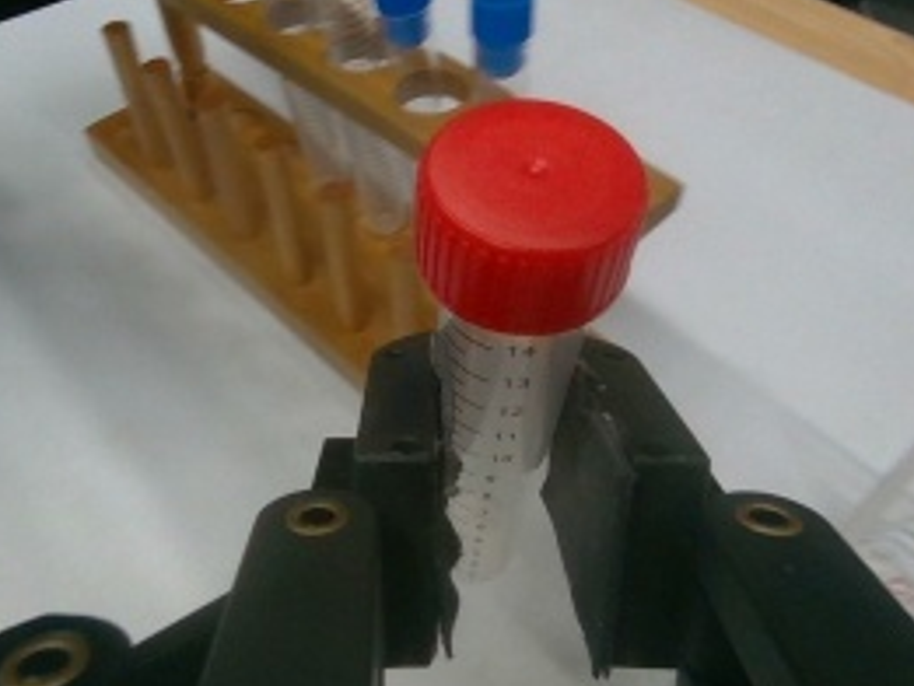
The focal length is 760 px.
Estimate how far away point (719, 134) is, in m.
0.344
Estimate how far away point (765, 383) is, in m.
0.259
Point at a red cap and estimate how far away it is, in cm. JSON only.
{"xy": [534, 197], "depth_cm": 5.5}
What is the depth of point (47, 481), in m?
0.240
